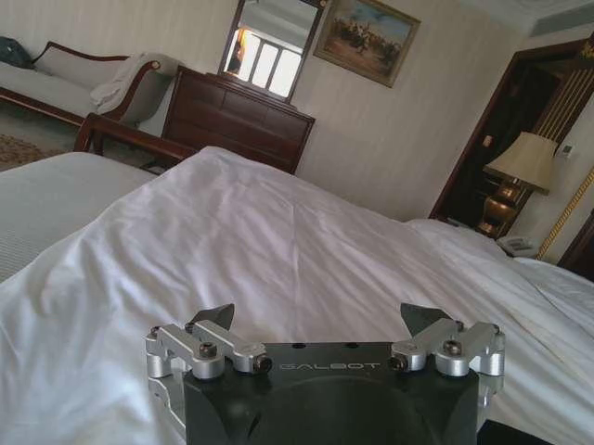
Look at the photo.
Operator: Give the depth of the spot at pixel [207, 130] relative to the camera.
Robot: Roughly 3.02 m.
Operator: Depth of the spot at pixel [103, 199] from the viewer?
Robot: Somewhere near 1.17 m.
Operator: Please identify which of the spot at pixel [526, 143] and the spot at pixel [40, 187] is nearest the camera.
Robot: The spot at pixel [40, 187] is closer.
Operator: quick check: the spot at pixel [417, 83] or the spot at pixel [79, 411] closer to cam?
Robot: The spot at pixel [79, 411], I think.
